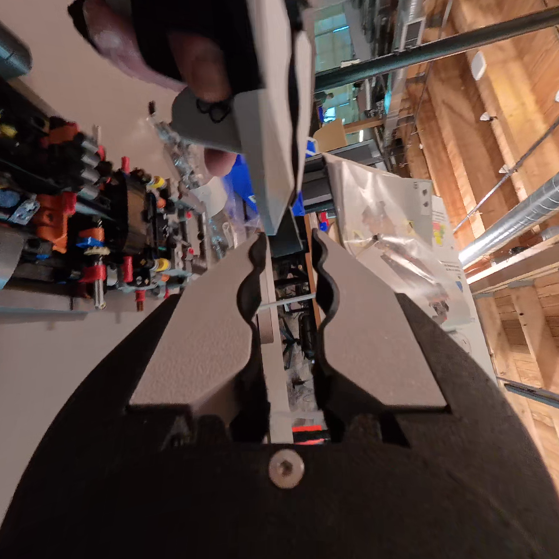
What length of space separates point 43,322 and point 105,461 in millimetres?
152

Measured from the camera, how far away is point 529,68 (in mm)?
3212

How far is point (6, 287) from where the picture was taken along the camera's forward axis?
153mm

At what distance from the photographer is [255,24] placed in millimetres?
99

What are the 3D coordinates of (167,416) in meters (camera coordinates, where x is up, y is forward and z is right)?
(-0.027, 0.063, -0.022)

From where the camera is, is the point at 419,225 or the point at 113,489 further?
the point at 419,225

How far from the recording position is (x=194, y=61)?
0.360 ft

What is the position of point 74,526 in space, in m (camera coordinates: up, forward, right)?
(-0.035, 0.046, -0.029)

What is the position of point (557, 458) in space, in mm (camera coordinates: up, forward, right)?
(-2563, 4319, 4033)

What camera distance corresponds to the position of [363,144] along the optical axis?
0.878 metres

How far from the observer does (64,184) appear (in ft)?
0.457

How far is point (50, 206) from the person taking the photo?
153 mm

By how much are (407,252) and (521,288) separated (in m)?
4.812

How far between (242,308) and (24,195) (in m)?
0.120

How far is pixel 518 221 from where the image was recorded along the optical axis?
2.777 m

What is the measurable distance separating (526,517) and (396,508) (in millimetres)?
22

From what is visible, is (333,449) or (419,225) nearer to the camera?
(333,449)

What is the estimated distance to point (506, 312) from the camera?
483.7cm

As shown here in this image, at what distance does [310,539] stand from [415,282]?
0.391 metres

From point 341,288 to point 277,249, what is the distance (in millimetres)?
66
